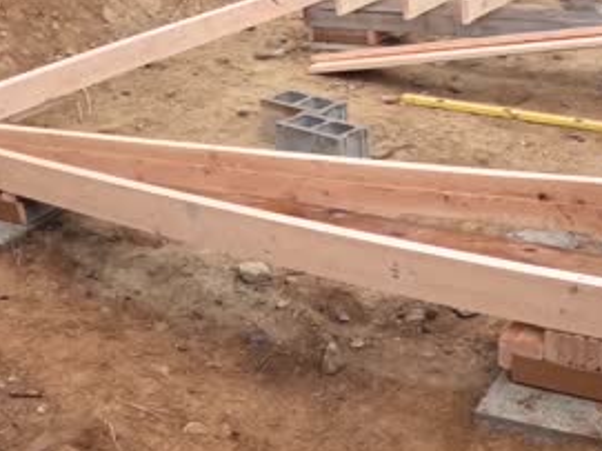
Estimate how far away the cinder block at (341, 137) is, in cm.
540.6
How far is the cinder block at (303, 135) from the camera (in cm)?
551.6
